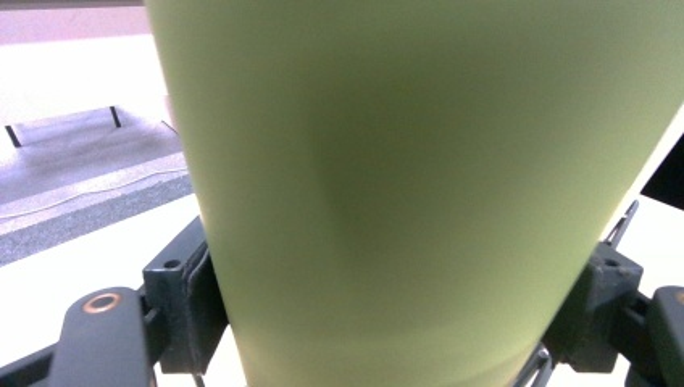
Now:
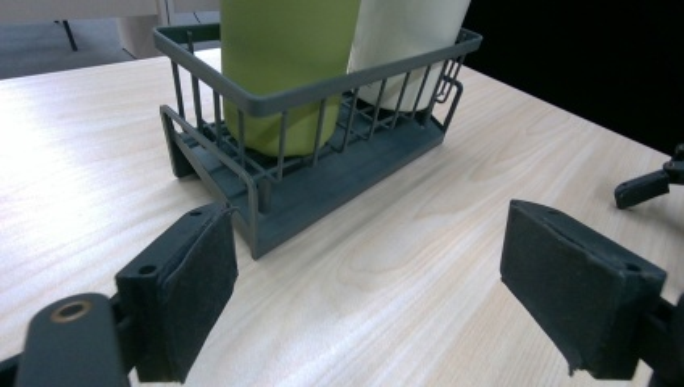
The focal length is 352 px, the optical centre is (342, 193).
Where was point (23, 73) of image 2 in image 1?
[71, 155]
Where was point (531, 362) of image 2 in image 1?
out of view
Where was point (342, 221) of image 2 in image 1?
out of view
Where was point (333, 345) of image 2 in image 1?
out of view
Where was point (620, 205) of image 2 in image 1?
out of view
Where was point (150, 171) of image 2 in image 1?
out of view
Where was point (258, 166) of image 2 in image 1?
out of view
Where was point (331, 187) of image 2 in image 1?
out of view
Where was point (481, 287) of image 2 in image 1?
out of view
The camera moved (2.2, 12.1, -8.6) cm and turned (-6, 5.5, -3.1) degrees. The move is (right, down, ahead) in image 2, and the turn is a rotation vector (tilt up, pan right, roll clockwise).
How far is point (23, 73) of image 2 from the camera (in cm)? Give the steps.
In image 1: (71, 155)
Lens distortion: small
With the camera's turn undone = (71, 155) rotated by (6, -5.5, 3.1) degrees = (10, 95)
Disparity in y = 95 - 73 = 22 px
Pixels from centre = 95 - 193 = -98 px
Depth = (focal length * move down - pixels from centre * move ahead) / disparity = (352 * 12.1 - (-98) * (-8.6)) / 22 = (4259.2 - 842.8) / 22 = 3416.4 / 22 = 155.3 cm
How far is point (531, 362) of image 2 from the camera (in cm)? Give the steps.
In image 1: out of view, so can't triangulate
Depth ≈ 19.1 cm
